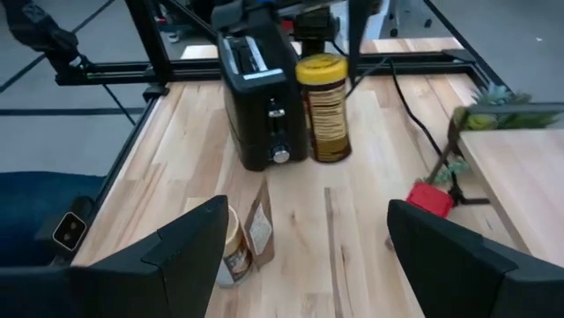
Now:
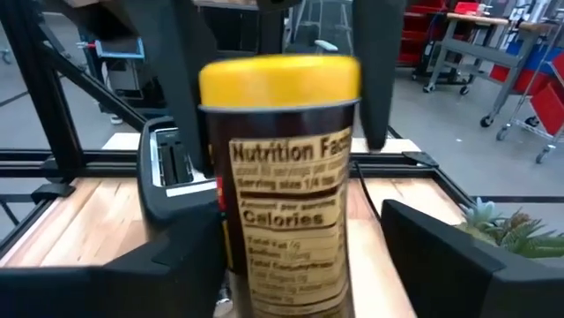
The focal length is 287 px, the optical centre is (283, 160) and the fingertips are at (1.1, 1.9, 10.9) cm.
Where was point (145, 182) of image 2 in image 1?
[228, 71]
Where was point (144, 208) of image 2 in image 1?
[230, 88]
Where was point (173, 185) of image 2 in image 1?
[247, 73]
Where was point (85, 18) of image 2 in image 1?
out of view
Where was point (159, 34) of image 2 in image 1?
out of view
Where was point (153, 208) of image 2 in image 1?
[237, 86]
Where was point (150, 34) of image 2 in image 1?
out of view
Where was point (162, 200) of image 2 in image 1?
[242, 82]
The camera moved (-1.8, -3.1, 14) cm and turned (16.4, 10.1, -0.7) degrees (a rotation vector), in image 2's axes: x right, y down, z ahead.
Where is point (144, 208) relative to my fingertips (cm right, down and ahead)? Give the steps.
Same point in image 1: (230, 88)
Lens distortion: small
Corrected for the turn = (230, 88) rotated by (-16.4, -10.1, 0.7) degrees = (178, 169)
Disparity in y = 169 - 208 = -39 px
Pixels from centre = 169 - 160 = 9 px
Depth = (focal length * move down - pixels from centre * move ahead) / disparity = (287 * (-3.1) - 9 * 14) / (-39) = (-889.7 - 126) / (-39) = -1015.7 / (-39) = 26.0 cm
Right of the camera = (x - centre x) * depth / focal length = (144 - 283) * 26.0 / 287 = -12.6 cm
Down from the camera = (y - centre y) * depth / focal length = (208 - 160) * 26.0 / 287 = 4.3 cm
Offset = (right, down, depth) - fingertips = (-12.6, 4.3, 26.0) - (1.1, 1.9, 10.9) = (-13.7, 2.4, 15.1) cm
Is that point where the fingertips would close? no
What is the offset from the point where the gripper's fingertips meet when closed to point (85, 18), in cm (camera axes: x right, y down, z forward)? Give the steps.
Same point in image 1: out of view, so can't triangulate
Depth by eye ≈ 12.7 cm
Right of the camera ≈ -8.9 cm
Down from the camera ≈ -6.4 cm
Offset = (right, down, depth) - fingertips = (-8.9, -6.4, 12.7) - (1.1, 1.9, 10.9) = (-10.0, -8.3, 1.8) cm
Is that point where the fingertips would close? no
